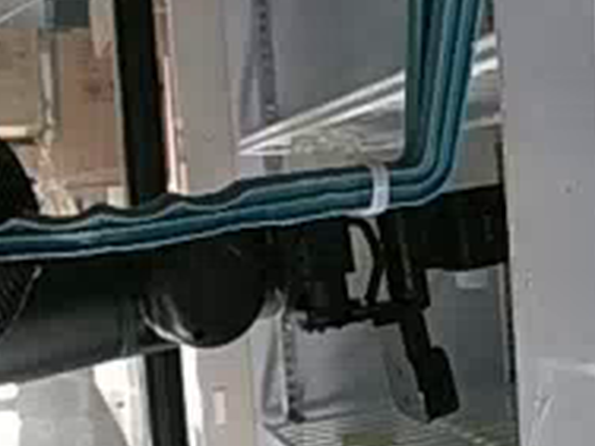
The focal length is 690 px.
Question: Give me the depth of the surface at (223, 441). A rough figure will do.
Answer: The surface at (223, 441) sits about 65 cm away.

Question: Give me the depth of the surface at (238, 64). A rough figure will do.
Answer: The surface at (238, 64) sits about 65 cm away.

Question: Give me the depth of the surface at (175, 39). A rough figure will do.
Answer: The surface at (175, 39) sits about 64 cm away.

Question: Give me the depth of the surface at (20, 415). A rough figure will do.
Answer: The surface at (20, 415) sits about 63 cm away.

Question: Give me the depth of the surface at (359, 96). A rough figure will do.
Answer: The surface at (359, 96) sits about 41 cm away.

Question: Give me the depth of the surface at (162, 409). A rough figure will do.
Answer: The surface at (162, 409) sits about 62 cm away.

